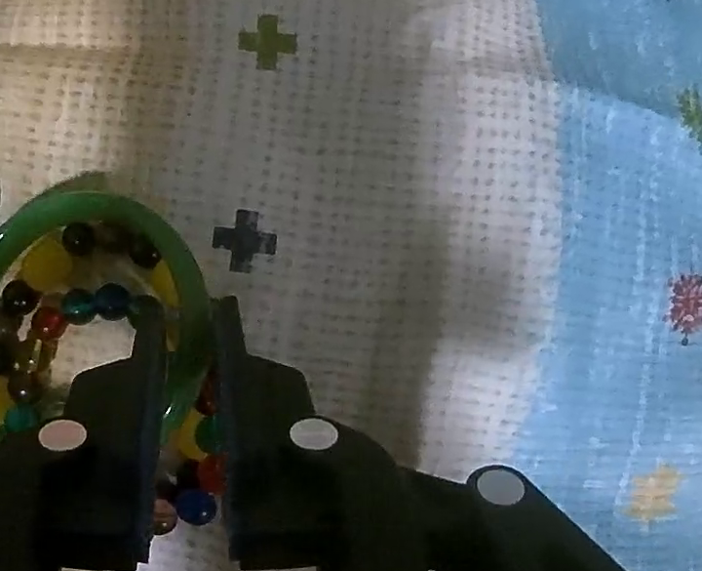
> How much distance separates the camera from point [141, 491]?
7.3 cm
> Quick one: depth of point [6, 190]?
14.5 cm
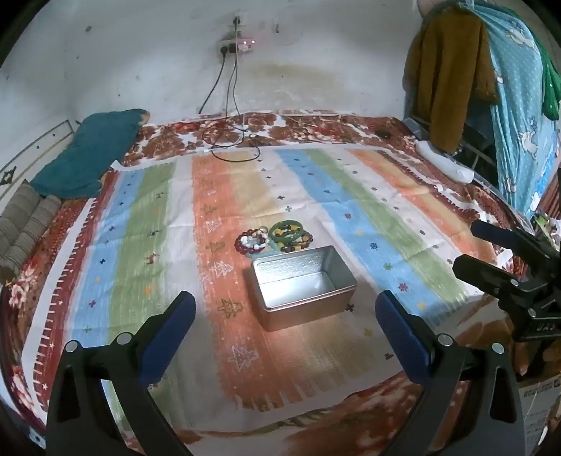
> How much distance separates the camera from point [288, 374]?
24.9 cm
> Quick one: depth of point [297, 51]?
89.4 cm
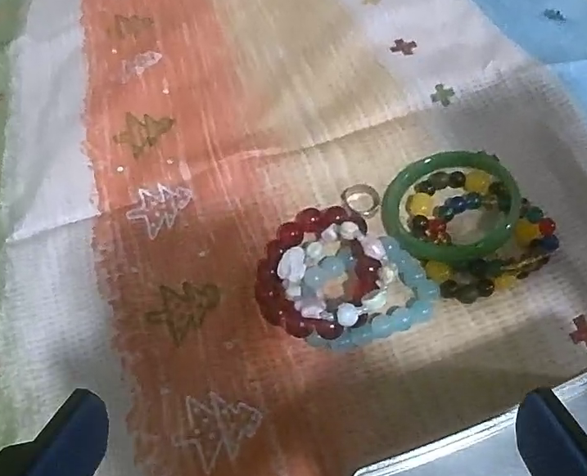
> How much distance separates the camera from point [85, 325]?
25.5 cm
> Quick one: depth of point [2, 183]?
31.9 cm
